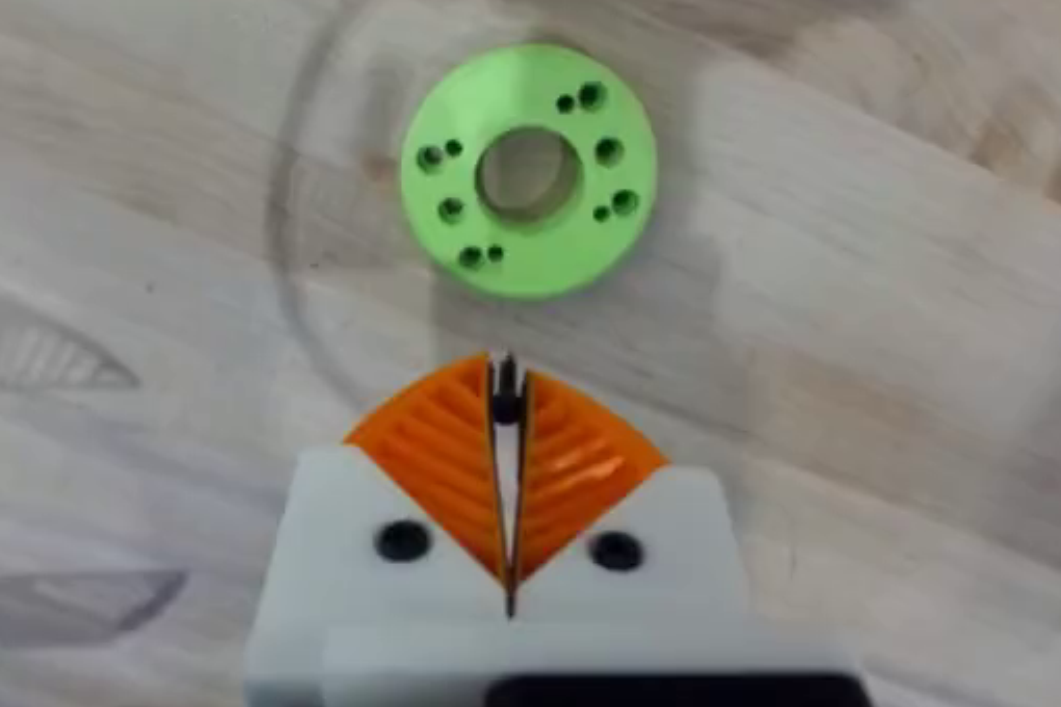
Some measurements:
Question: Not the length, the width: how wide is the green perforated disc at column 533, row 86? A rough figure will do.
Answer: Approx. 9 centimetres.

Question: Looking at this photo, what's the depth of the green perforated disc at column 533, row 86? A rough figure will do.
Answer: Approx. 25 centimetres.

